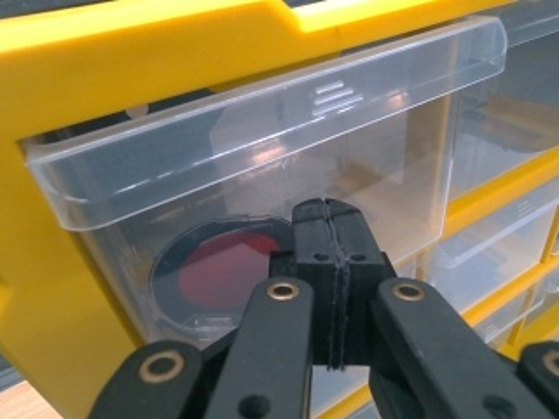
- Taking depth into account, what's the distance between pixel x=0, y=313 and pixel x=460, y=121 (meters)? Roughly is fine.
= 0.15
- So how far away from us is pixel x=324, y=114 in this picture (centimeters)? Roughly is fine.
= 9
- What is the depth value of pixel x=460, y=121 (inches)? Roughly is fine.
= 6
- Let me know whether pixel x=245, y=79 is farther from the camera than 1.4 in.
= yes
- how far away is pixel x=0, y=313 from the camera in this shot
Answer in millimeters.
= 79
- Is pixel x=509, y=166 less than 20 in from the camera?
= yes
